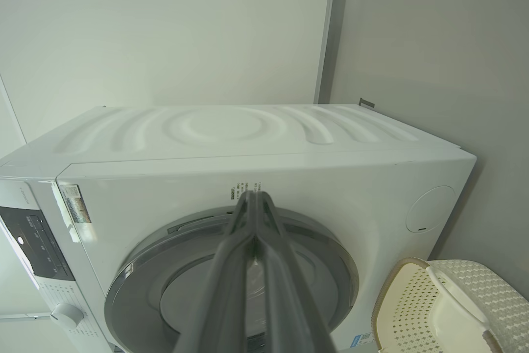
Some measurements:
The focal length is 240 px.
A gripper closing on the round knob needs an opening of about 4.8 cm.
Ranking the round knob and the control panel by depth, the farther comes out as the round knob.
